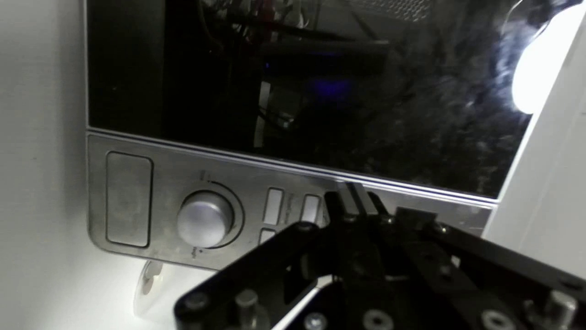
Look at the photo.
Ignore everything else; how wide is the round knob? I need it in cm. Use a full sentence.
To grasp the round knob, the gripper must open about 3.0cm.
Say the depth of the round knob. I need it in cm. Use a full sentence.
The round knob appears at a camera distance of 19.4cm.
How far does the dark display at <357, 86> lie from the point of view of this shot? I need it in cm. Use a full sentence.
In camera coordinates, the dark display at <357, 86> has a depth of 17.8cm.
